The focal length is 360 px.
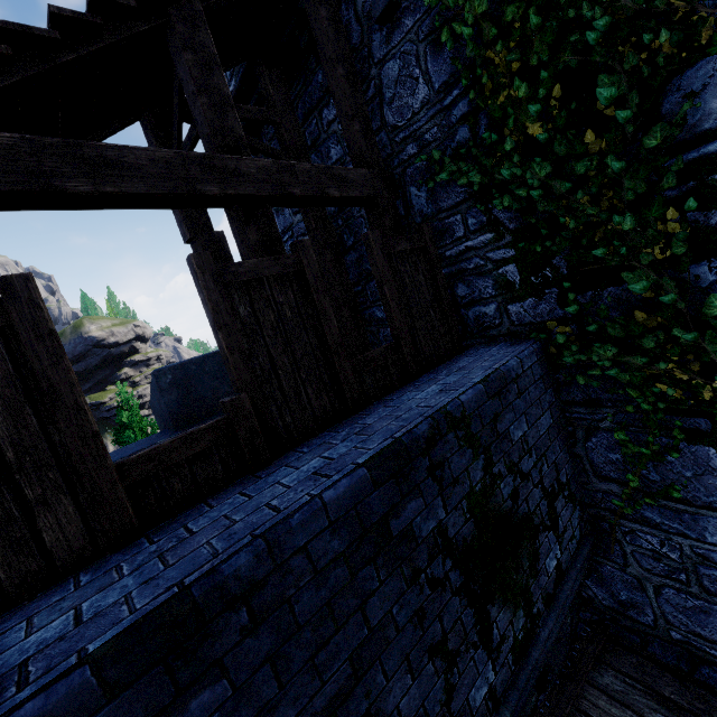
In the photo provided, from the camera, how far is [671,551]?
387 centimetres

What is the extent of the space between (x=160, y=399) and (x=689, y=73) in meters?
6.78

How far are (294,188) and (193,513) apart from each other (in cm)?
318

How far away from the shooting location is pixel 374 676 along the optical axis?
2186 millimetres

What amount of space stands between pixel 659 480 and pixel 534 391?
5.02ft

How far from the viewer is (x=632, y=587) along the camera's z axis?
4.34m

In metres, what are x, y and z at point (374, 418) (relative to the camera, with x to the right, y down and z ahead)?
(0.14, 0.53, 3.16)

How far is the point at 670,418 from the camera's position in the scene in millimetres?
3484

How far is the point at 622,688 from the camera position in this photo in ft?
13.2

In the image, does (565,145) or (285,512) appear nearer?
(285,512)

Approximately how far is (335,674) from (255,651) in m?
0.57

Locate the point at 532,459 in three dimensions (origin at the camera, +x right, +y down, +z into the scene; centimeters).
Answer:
(180, 105, 370)

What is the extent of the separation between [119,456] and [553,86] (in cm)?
654

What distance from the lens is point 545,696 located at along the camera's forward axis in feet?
14.3

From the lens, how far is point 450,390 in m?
3.27

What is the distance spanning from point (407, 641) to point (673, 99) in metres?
4.46

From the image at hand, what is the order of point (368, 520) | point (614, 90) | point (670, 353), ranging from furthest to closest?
point (670, 353) → point (614, 90) → point (368, 520)

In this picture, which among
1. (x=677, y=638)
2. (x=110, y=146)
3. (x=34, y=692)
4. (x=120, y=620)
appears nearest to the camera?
(x=34, y=692)

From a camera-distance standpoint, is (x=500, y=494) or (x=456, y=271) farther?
(x=456, y=271)

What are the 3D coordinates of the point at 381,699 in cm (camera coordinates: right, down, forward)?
(14, 209, 220)

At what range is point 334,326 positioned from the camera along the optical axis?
11.2 ft

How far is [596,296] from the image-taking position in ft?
11.9

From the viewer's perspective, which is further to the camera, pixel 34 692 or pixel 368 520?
pixel 368 520
